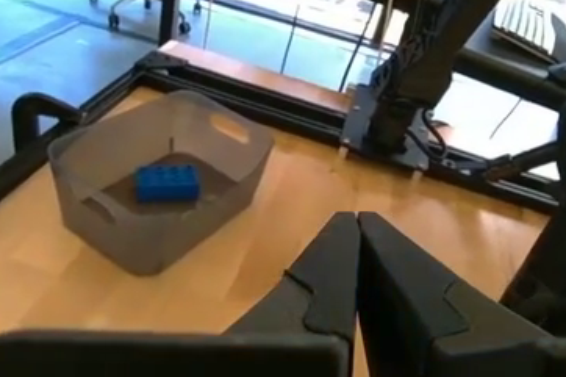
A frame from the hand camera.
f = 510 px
If someone blew on the blue block located at (164, 182) from the side facing the middle of the photo, which way would it drift in the image, left or right?
Answer:
Left.
Is there more horizontal room between the blue block located at (164, 182) and the left edge of the photo than between it and the right edge?
Answer:
No.
